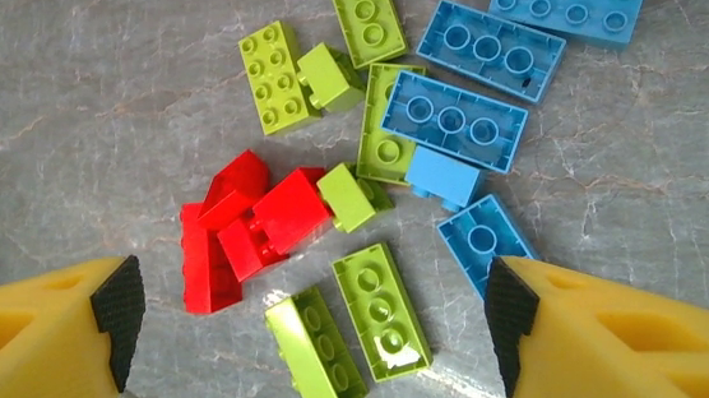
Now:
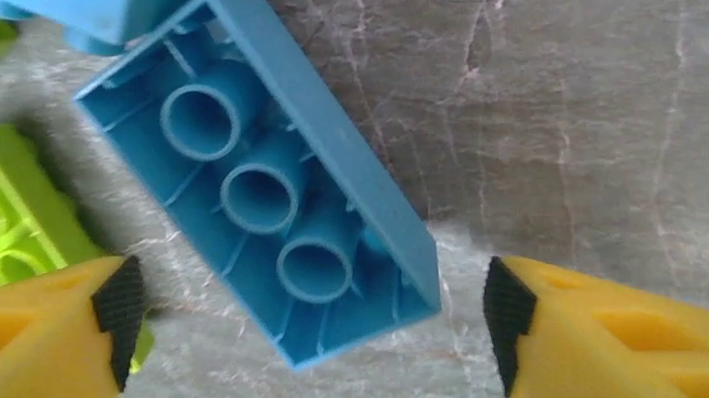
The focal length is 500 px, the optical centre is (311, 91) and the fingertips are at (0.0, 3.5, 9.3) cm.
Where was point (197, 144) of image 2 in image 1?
[478, 248]
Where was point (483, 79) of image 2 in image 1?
[591, 240]
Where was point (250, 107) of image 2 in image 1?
[498, 237]
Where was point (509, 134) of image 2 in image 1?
[605, 265]
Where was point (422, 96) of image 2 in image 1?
[565, 245]
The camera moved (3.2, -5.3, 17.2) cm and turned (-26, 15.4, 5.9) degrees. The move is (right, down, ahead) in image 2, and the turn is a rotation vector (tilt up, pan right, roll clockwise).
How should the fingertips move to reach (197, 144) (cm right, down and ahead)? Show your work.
Same point in image 1: (478, 248)
Lens distortion: small
With the camera's turn undone = (478, 248) rotated by (26, -15.4, -5.9) degrees = (336, 3)
Shift in y = 3 − 144 = -141 px
Pixels from centre = 3 − 91 = -88 px
Depth = (focal length × move down − pixels from centre × move ahead) / shift = (500 × (-5.3) − (-88) × 17.2) / (-141) = (-2650 − (-1513.6)) / (-141) = -1136.4 / (-141) = 8.1 cm
Right of the camera = (x − centre x) × depth / focal length = (197 − 311) × 8.1 / 500 = -1.8 cm
Down from the camera = (y − centre y) × depth / focal length = (144 − 91) × 8.1 / 500 = 0.9 cm
Offset = (right, down, depth) − fingertips = (-1.8, 0.9, 8.1) − (0.0, 3.5, 9.3) = (-1.8, -2.6, -1.2) cm
Between the fingers? no
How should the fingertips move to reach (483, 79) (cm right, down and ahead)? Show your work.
Same point in image 1: (591, 240)
Lens distortion: small
With the camera's turn undone = (591, 240) rotated by (26, -15.4, -5.9) degrees = (431, -16)
Shift in y = -16 − 79 = -95 px
Pixels from centre = -16 − 91 = -107 px
Depth = (focal length × move down − pixels from centre × move ahead) / shift = (500 × (-5.3) − (-107) × 17.2) / (-95) = (-2650 − (-1840.4)) / (-95) = -809.6 / (-95) = 8.5 cm
Right of the camera = (x − centre x) × depth / focal length = (483 − 311) × 8.5 / 500 = 2.9 cm
Down from the camera = (y − centre y) × depth / focal length = (79 − 91) × 8.5 / 500 = -0.2 cm
Offset = (right, down, depth) − fingertips = (2.9, -0.2, 8.5) − (0.0, 3.5, 9.3) = (2.9, -3.7, -0.8) cm
Between the fingers? no
